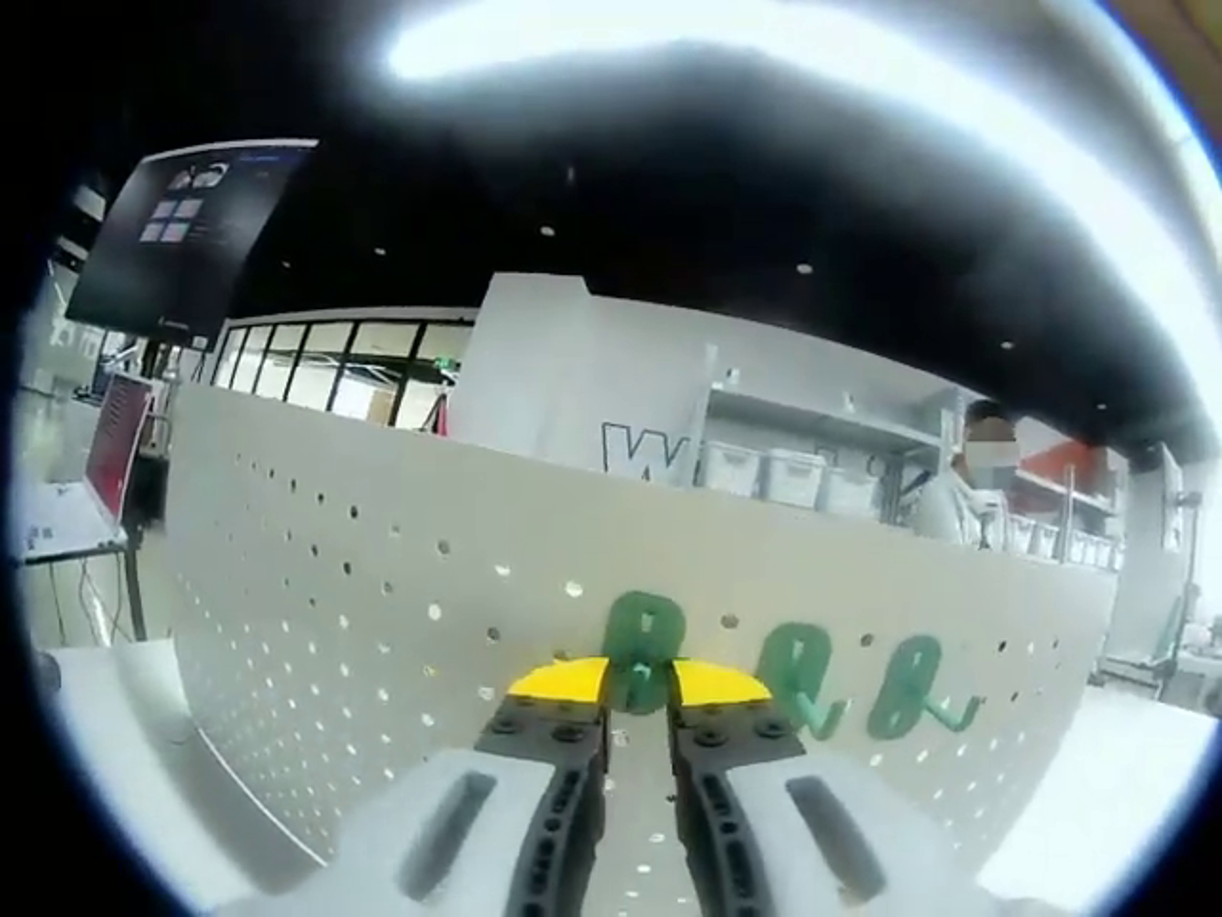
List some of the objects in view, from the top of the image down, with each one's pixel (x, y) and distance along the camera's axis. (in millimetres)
- white shelf: [854, 428], 2109 mm
- white storage bin: [724, 467], 2021 mm
- white storage bin: [789, 476], 1941 mm
- white storage bin: [848, 493], 1923 mm

